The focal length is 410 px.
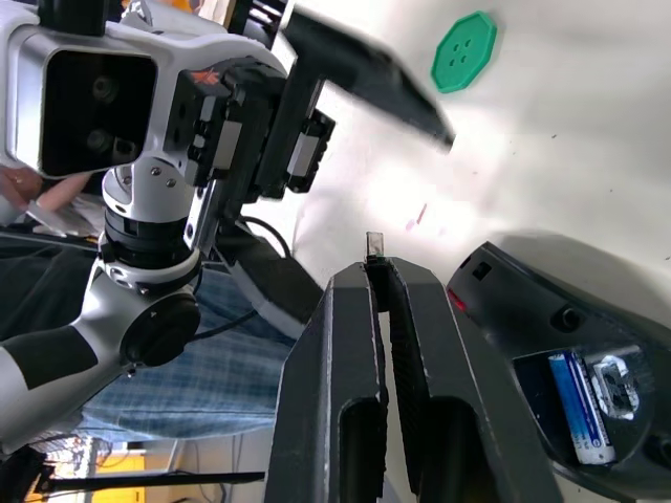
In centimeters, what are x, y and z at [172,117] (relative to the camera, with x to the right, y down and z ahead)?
(-6.2, -4.9, 15.5)

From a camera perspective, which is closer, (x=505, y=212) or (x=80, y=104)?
(x=80, y=104)

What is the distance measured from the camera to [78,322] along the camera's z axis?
0.303 metres

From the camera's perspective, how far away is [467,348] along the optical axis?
0.211ft

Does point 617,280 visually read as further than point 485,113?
No

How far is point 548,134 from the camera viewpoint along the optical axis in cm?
18.4

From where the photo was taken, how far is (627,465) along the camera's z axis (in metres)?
0.124

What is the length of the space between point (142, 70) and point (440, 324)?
0.421ft

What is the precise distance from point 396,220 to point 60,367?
0.835 feet

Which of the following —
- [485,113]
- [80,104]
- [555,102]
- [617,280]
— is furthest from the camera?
[485,113]

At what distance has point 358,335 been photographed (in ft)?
0.217

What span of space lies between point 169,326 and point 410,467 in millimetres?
284

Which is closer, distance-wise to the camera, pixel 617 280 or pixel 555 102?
pixel 617 280

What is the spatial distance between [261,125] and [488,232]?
12.3cm

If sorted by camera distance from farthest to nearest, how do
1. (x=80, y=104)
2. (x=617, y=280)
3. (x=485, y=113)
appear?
(x=485, y=113)
(x=617, y=280)
(x=80, y=104)

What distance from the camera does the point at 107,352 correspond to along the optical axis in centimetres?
30.2

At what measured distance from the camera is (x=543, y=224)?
178 millimetres

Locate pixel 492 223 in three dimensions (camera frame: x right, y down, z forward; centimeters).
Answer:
(7.9, -1.0, 20.3)

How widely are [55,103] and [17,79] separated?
0.011 metres

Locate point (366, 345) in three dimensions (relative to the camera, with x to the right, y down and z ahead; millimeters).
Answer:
(5, 16, 64)

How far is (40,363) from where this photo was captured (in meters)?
0.274

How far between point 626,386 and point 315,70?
0.145 m

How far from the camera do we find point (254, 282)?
14.8cm
